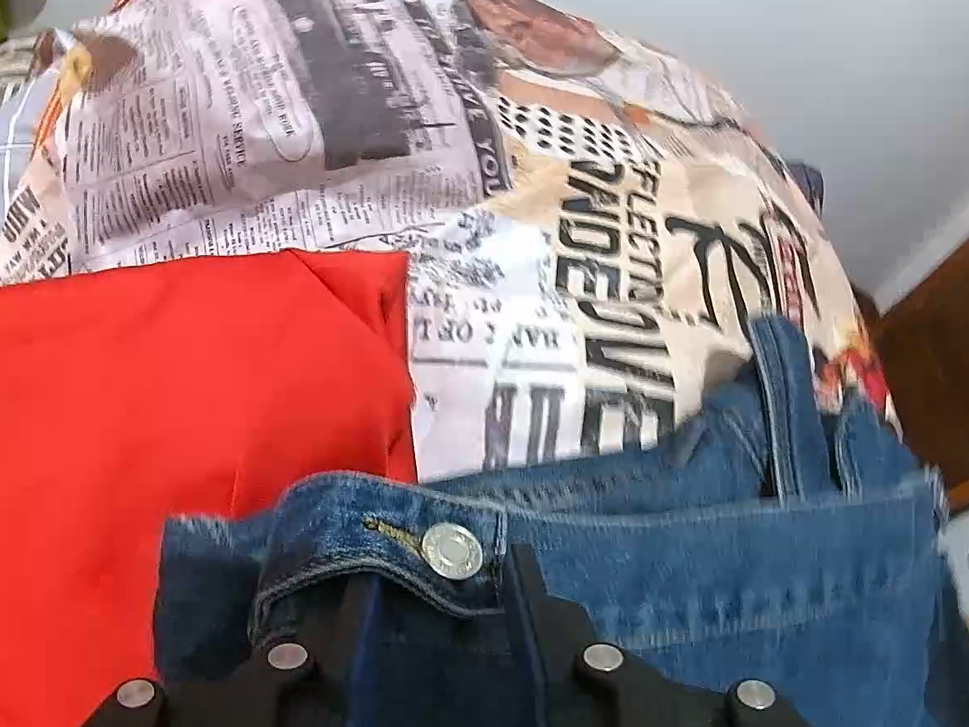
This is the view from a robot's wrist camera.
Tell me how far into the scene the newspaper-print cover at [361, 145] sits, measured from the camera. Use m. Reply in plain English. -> The z-distance from the camera to the newspaper-print cover at [361, 145] is 0.254 m.
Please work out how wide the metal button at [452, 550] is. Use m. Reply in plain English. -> A grasp on the metal button at [452, 550] requires a jaw opening of about 0.015 m.
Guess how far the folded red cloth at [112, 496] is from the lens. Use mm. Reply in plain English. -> The folded red cloth at [112, 496] is at a depth of 126 mm.
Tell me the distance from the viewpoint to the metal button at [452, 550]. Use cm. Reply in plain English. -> The depth of the metal button at [452, 550] is 11.7 cm.
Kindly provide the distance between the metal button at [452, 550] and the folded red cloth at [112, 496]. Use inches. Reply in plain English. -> The direct distance between the metal button at [452, 550] and the folded red cloth at [112, 496] works out to 4.0 in.
